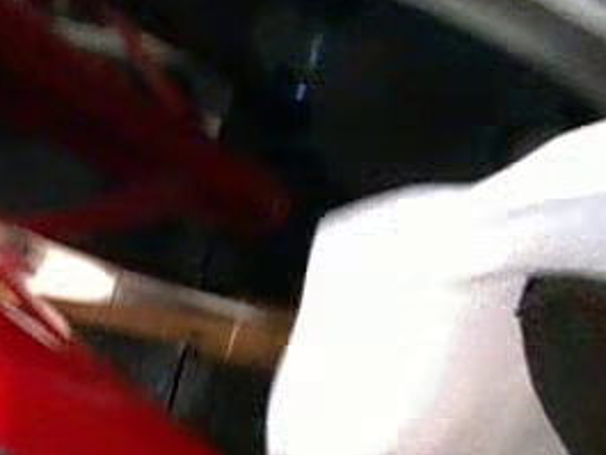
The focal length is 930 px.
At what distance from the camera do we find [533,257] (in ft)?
0.35

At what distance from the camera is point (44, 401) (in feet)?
1.58

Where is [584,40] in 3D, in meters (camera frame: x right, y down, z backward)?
(0.070, -0.047, -0.248)

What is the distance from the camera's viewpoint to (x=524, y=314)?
10.5cm

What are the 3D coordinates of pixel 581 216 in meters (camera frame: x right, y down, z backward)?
(0.029, -0.001, -0.101)

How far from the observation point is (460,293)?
0.12 meters

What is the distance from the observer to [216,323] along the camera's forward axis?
0.76m

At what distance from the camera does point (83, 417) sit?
51.5cm

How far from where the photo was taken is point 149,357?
727mm

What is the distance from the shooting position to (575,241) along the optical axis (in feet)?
0.33

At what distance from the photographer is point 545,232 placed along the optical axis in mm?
106

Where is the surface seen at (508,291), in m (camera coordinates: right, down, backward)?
(0.025, 0.008, -0.120)
